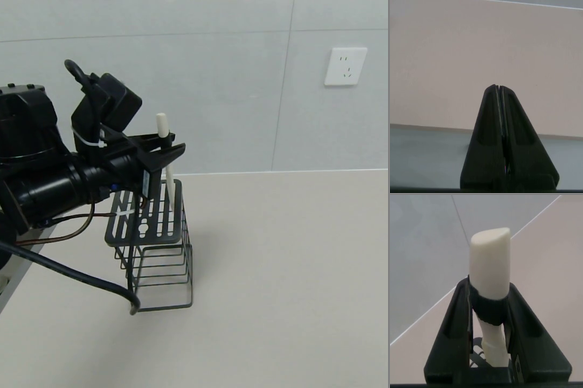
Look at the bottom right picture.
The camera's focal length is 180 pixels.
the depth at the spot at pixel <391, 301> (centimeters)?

Approximately 47.3 cm

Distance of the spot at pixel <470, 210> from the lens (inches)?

Approximately 21.7 in

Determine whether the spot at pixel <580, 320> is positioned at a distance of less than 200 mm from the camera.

No

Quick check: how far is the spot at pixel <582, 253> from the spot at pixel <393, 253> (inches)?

Approximately 20.8 in

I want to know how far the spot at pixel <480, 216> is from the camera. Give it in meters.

Approximately 0.594 m

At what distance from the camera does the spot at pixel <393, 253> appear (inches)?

Approximately 16.7 in

